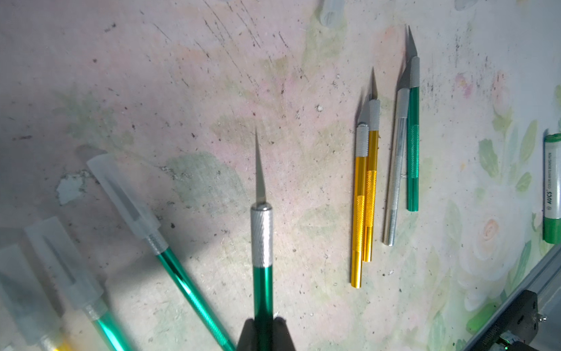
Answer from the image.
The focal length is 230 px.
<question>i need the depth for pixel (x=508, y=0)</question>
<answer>The depth is 24.0 centimetres.</answer>
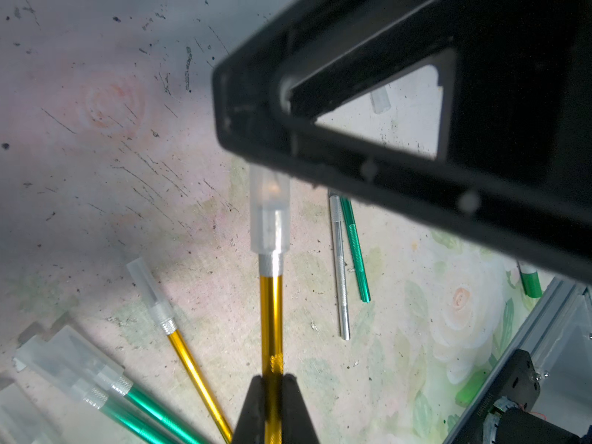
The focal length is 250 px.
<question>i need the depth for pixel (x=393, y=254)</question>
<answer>The depth is 24.6 centimetres.</answer>
